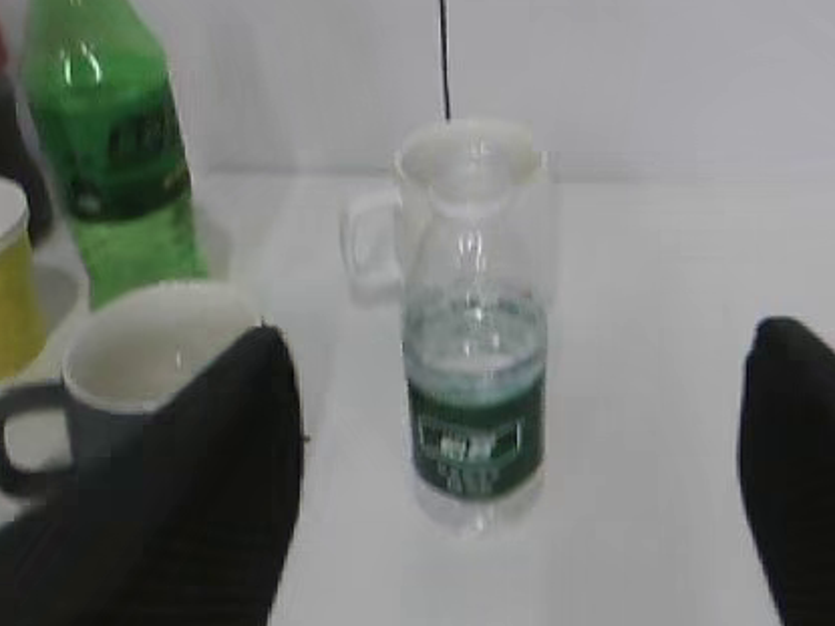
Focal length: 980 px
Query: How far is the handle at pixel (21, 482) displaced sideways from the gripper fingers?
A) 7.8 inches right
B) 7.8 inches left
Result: B)
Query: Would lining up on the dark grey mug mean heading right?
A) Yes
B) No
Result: B)
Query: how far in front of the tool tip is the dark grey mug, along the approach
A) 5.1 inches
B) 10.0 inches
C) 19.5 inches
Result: B)
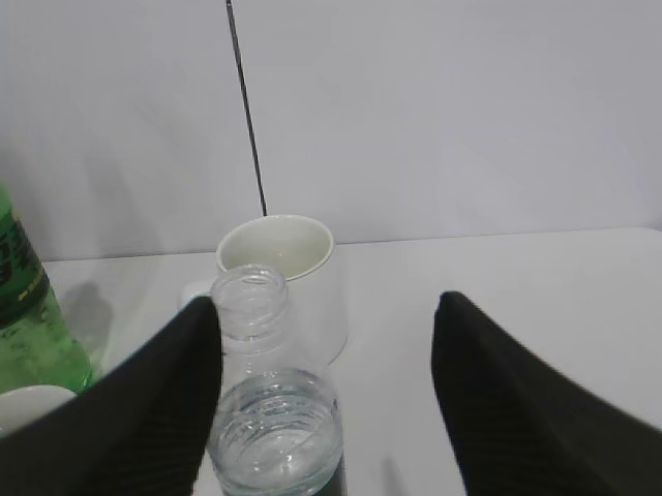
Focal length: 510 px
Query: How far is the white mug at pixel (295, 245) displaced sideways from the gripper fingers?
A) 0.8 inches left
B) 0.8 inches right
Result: A)
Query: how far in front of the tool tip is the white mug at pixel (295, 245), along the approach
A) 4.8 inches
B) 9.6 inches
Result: B)
